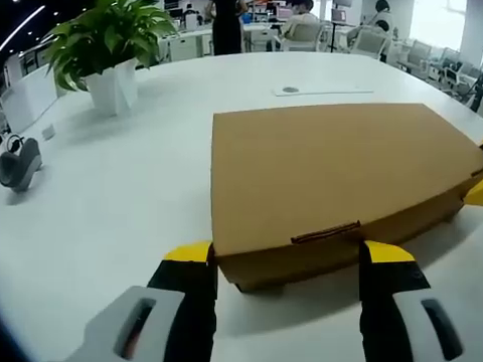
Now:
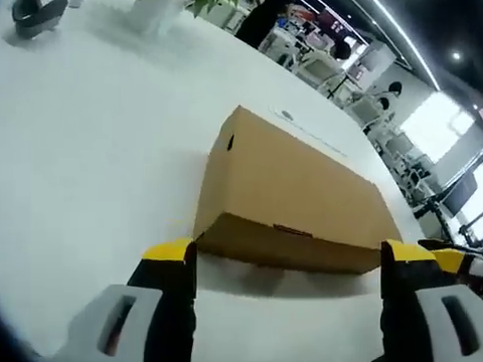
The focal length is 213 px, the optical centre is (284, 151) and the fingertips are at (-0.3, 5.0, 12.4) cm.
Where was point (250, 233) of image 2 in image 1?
[271, 260]
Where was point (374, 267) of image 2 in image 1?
[463, 205]
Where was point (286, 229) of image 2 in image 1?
[313, 237]
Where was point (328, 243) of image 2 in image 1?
[387, 218]
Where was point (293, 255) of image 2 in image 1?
[344, 253]
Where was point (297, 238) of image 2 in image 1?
[339, 236]
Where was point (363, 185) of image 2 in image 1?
[409, 110]
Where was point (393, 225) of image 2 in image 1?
[459, 135]
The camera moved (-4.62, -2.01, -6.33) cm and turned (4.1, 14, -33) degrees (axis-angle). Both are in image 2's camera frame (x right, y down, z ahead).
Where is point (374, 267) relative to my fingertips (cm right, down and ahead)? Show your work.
Match in image 1: (463, 205)
Lens distortion: too large to triangulate
Depth by eye ≈ 28.6 cm
Right of the camera ≈ 14.7 cm
Down from the camera ≈ 19.0 cm
From the fingertips = (right, down, depth) - fingertips = (14.7, 19.0, 28.6) - (-0.3, 5.0, 12.4) = (15.0, 14.0, 16.2) cm
Is that point where the fingertips would close? no
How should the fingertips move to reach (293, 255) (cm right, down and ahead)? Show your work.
Match in image 1: (344, 253)
Lens distortion: large, but it mostly cancels out here
Corrected for the turn = (344, 253) rotated by (-4.1, -14, 33) degrees = (223, 274)
Disparity in x = 223 - 293 = -70 px
Pixels from centre = 223 - 284 = -61 px
Depth = (focal length * move right - pixels from centre * move ahead) / disparity = (213 * (-4.62) - (-61) * (-6.33)) / (-70) = (-984.06 - 386.13) / (-70) = -1370.19 / (-70) = 19.6 cm
Right of the camera ≈ 0.9 cm
Down from the camera ≈ 10.6 cm
From the fingertips = (right, down, depth) - fingertips = (0.9, 10.6, 19.6) - (-0.3, 5.0, 12.4) = (1.2, 5.6, 7.2) cm
Is that point where the fingertips would close? no
